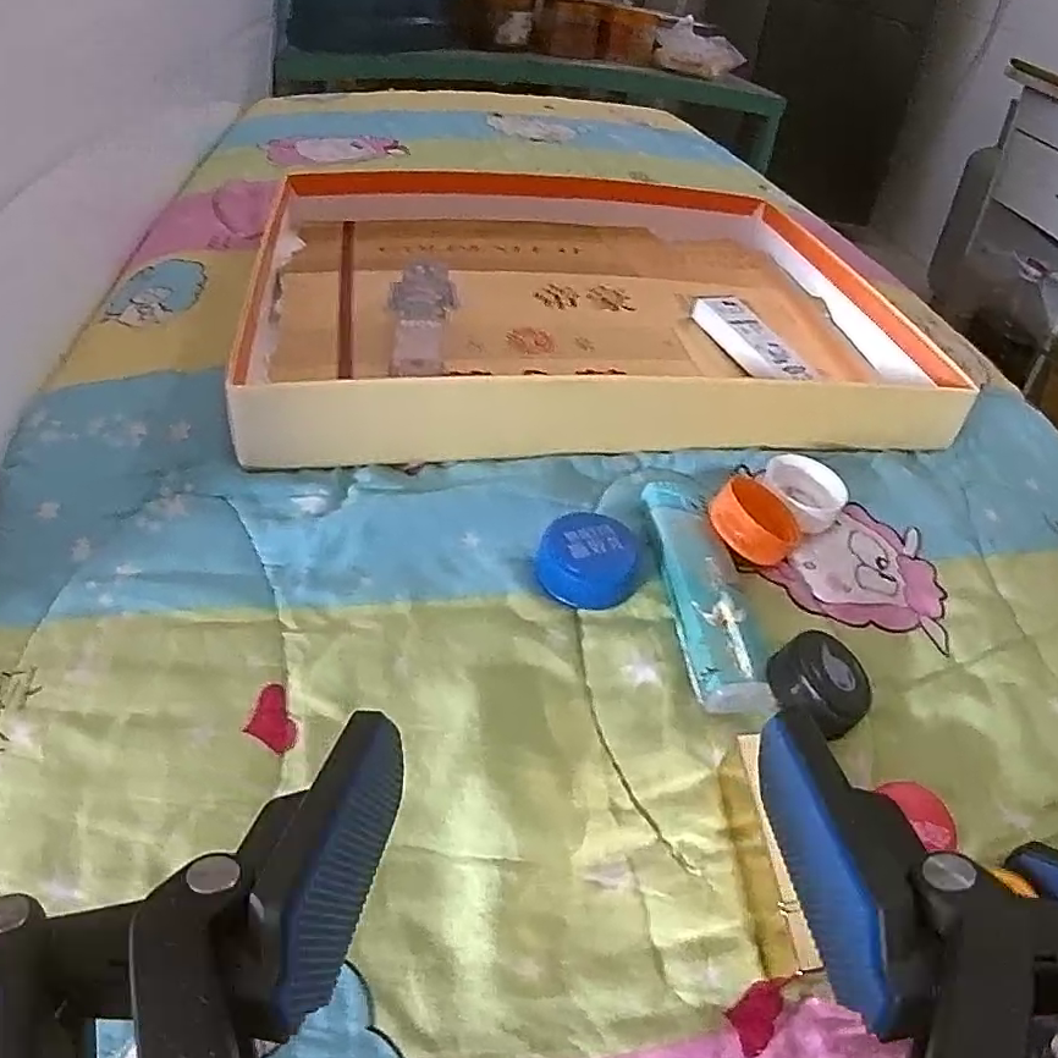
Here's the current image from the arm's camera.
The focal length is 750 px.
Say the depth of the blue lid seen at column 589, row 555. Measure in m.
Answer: 0.211 meters from the camera.
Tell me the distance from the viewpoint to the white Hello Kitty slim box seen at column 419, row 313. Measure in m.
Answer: 0.277 meters, roughly.
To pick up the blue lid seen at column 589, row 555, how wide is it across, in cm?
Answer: Roughly 2.9 centimeters.
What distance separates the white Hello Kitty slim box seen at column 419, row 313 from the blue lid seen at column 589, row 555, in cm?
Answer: I get 13.0 centimeters.
